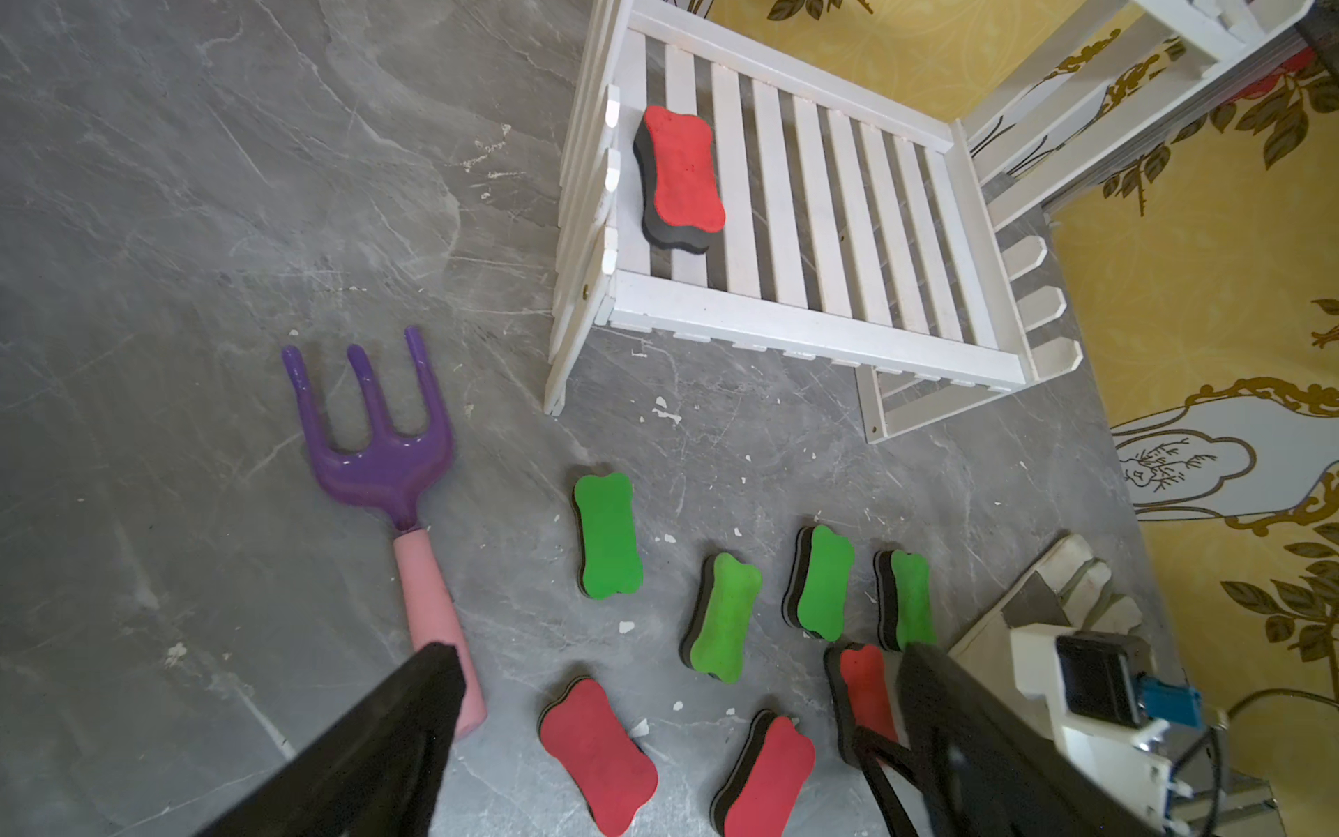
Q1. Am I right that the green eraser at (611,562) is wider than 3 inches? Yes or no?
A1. no

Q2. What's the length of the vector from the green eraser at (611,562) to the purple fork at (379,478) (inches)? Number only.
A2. 5.6

